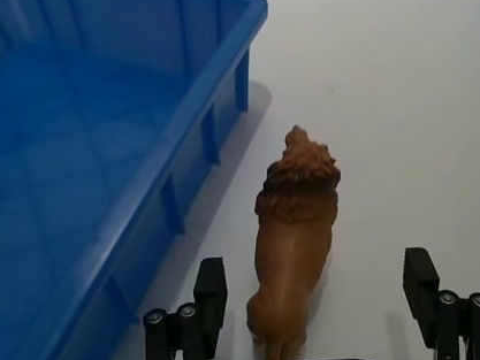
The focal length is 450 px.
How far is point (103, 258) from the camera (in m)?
0.143
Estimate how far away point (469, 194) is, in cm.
27.1
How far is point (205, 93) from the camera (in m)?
0.200
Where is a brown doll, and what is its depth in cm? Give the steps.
Pixel: (292, 219)
Edge pixels: (256, 242), (327, 254)
Span in the image = √((327 - 256)² + (254 - 242)²) = 72 px
Physical span ≈ 3.0 cm
Distance = focal length · physical span / span in the image = 450 · 3.0 / 72 = 18.8 cm
